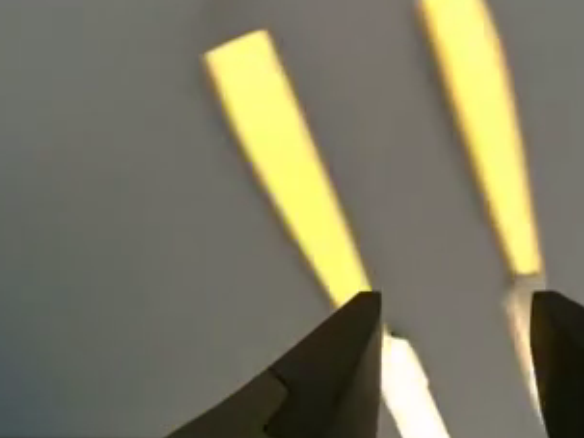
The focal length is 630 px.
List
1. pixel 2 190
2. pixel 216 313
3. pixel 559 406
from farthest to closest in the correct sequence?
1. pixel 216 313
2. pixel 2 190
3. pixel 559 406

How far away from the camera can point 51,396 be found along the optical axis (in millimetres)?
202

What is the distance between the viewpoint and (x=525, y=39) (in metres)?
0.21

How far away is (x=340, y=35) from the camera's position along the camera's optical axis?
0.20m

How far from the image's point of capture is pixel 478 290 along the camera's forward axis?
23.3cm

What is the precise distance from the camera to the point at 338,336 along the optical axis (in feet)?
0.28

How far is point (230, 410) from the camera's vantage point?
67 millimetres

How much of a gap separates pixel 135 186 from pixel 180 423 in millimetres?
80

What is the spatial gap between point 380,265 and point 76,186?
100 mm

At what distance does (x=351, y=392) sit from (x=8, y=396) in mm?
158

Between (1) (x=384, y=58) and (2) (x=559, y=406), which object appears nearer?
(2) (x=559, y=406)

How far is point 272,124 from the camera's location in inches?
7.52

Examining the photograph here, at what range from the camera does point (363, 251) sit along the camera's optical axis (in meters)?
0.22

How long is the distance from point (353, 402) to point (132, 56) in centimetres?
13.9

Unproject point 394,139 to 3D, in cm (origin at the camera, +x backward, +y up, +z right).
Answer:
(-21.0, 2.7, 3.5)

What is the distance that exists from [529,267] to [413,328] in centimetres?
5.1

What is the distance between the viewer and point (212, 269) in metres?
0.20

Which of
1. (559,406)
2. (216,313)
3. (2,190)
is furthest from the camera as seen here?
(216,313)

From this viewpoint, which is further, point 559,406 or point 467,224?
point 467,224

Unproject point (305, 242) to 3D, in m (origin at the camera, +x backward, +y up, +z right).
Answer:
(-0.204, -0.007, 0.005)

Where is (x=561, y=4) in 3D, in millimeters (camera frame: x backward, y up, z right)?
(-214, 78, 98)

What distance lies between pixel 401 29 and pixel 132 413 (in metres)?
0.15
